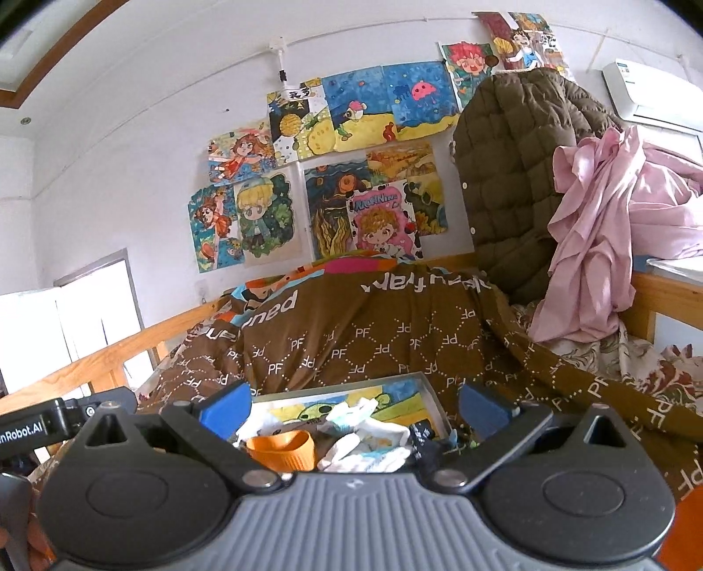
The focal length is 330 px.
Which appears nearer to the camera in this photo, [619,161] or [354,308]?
[619,161]

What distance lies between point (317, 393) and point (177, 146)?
139.4cm

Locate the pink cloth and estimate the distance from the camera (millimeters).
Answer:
[602, 229], 432 millimeters

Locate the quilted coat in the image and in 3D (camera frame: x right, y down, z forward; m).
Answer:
(514, 176), at (0.415, -0.337, 0.732)

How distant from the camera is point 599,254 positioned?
0.430m

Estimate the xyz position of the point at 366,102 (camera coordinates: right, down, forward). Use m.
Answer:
(0.044, -0.824, 1.145)

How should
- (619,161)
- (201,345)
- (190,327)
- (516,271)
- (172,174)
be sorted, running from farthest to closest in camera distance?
(172,174)
(190,327)
(201,345)
(516,271)
(619,161)

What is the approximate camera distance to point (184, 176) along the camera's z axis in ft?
4.280

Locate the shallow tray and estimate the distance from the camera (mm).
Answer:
[429, 387], 567 mm

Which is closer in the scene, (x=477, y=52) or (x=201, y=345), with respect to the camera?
(x=201, y=345)

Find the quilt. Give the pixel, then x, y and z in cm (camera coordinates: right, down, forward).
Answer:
(352, 338), at (-0.9, 7.7, 75.3)

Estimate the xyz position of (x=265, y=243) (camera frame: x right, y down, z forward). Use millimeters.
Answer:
(-379, -261, 1318)

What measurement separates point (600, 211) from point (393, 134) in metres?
0.921

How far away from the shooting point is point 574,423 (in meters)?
0.071

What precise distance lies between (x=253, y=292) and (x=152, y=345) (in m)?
0.463

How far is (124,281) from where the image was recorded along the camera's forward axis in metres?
1.480

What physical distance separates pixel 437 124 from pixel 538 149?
618 millimetres

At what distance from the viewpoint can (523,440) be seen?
0.065 metres

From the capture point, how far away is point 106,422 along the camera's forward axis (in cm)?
6.5

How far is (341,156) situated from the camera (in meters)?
1.207

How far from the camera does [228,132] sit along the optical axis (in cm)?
123.6
